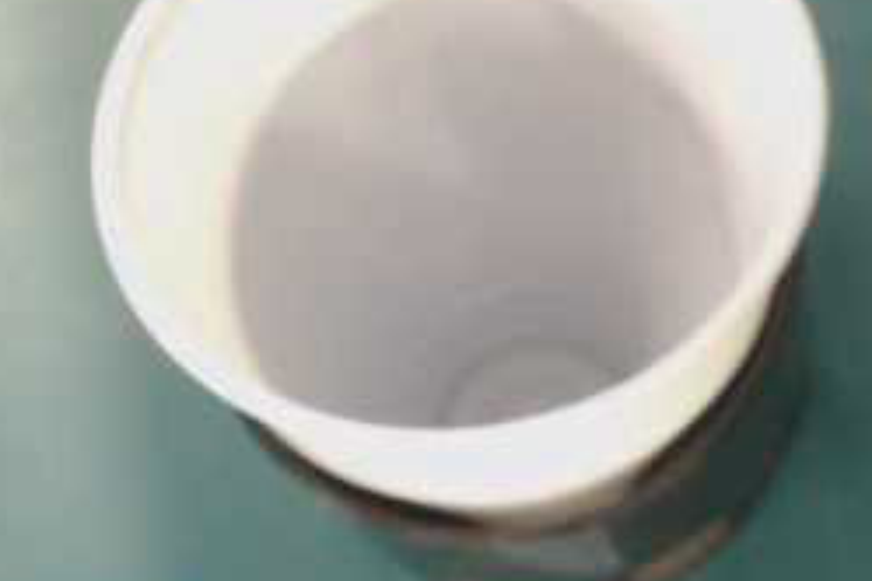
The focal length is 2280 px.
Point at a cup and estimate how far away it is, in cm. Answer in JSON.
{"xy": [474, 141], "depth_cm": 28.9}
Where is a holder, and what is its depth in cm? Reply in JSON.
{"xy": [597, 523], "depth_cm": 26.3}
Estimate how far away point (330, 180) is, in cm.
28.0
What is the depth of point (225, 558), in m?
0.33
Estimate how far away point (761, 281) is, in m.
0.23
